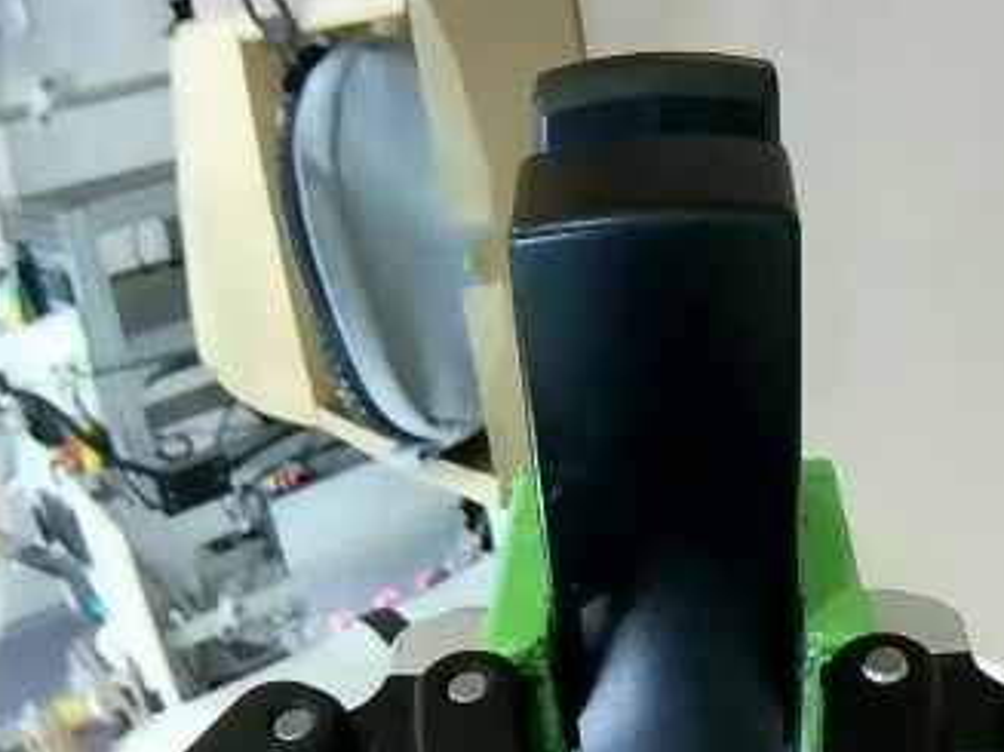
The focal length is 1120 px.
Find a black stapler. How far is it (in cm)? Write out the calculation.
Position in the image: (661, 397)
Opposite edges: (537, 491), (795, 489)
Size in pixels = sqrt((795 - 537)**2 + (491 - 489)**2) = 258 px
Physical size ~ 2.6 cm
Depth = focal length * physical size / size in pixels = 1120 * 2.6 / 258 = 11.3 cm
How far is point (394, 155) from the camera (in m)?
0.540
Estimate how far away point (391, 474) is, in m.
2.557
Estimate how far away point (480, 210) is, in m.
0.465
